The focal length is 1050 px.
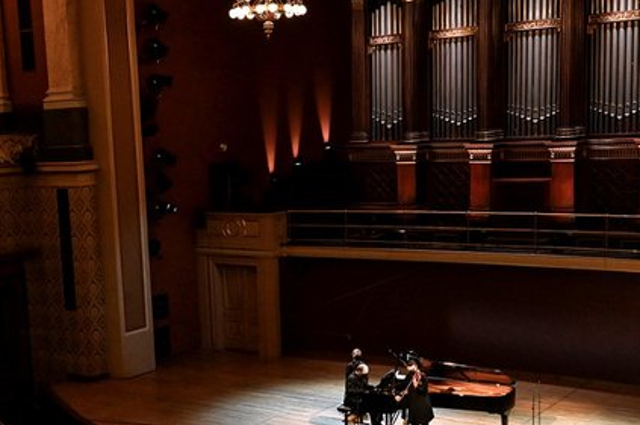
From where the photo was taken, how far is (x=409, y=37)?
51.1 ft

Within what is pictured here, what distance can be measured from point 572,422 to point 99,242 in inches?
257

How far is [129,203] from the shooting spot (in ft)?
47.2

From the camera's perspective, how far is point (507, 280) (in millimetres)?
14238

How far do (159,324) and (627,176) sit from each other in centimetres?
672

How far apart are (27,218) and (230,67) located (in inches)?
159

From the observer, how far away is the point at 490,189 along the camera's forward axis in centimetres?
1513

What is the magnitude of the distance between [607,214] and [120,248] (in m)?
6.32

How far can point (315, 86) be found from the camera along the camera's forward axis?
1734 centimetres

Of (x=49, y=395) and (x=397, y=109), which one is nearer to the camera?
(x=49, y=395)

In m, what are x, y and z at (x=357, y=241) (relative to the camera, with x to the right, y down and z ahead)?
(0.52, 0.42, 15.00)

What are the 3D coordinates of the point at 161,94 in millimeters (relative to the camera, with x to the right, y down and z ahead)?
(-2294, -1692, 15116)

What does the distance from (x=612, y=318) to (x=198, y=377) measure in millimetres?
5426

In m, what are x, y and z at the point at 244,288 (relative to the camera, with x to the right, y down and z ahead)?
(-1.15, 1.14, 15.78)

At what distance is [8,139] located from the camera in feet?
46.1

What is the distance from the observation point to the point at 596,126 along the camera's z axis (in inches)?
570

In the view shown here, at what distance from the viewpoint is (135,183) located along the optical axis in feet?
47.4

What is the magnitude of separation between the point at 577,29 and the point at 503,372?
4.64 meters

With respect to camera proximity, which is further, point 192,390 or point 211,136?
point 211,136

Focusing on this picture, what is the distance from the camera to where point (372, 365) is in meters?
14.6
